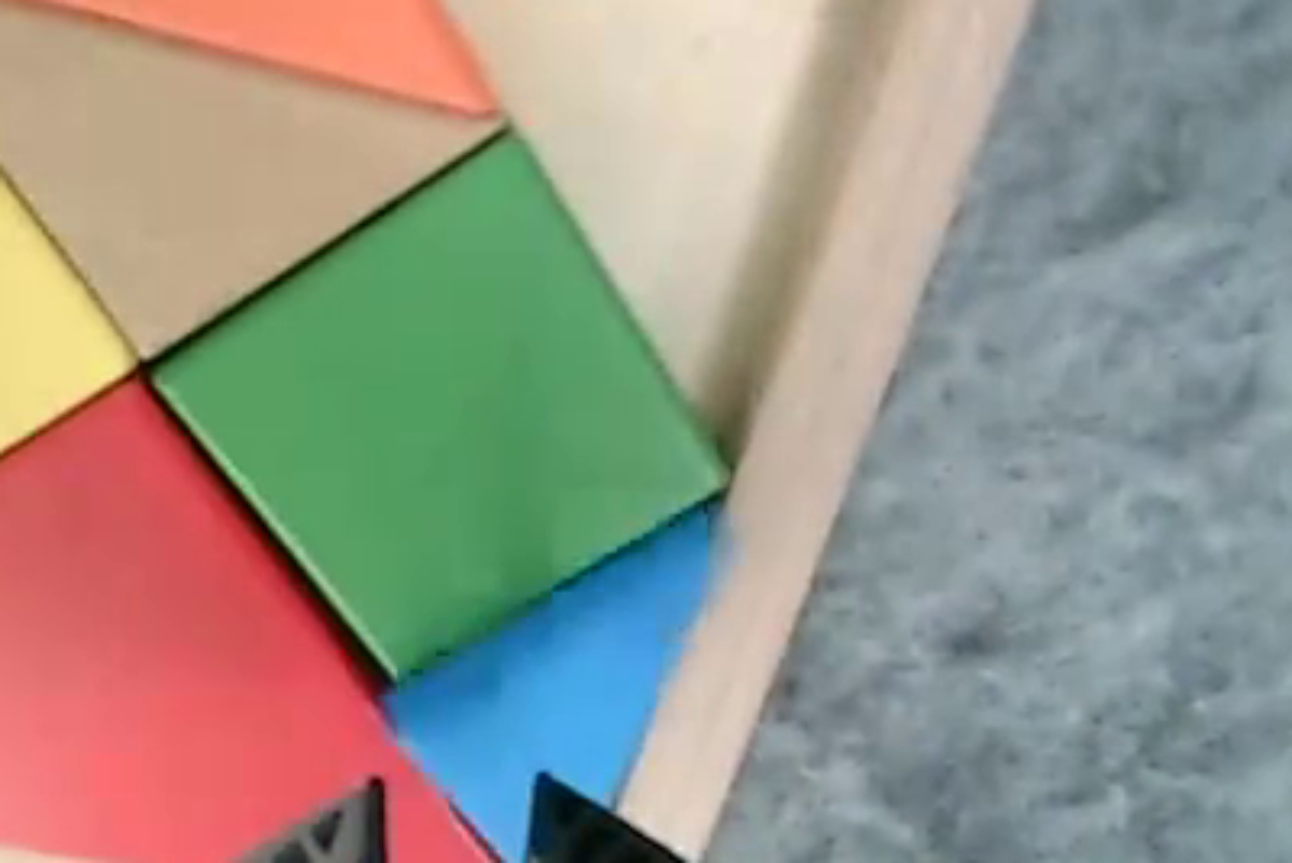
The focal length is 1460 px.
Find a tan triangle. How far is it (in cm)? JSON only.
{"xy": [166, 176], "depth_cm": 11.6}
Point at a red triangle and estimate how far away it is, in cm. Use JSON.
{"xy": [4, 677], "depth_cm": 13.6}
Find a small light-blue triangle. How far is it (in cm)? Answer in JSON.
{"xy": [553, 677], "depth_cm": 13.8}
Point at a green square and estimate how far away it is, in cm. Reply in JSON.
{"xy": [437, 402], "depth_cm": 12.5}
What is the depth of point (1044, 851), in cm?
16.8
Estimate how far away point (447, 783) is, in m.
0.143
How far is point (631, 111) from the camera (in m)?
0.124
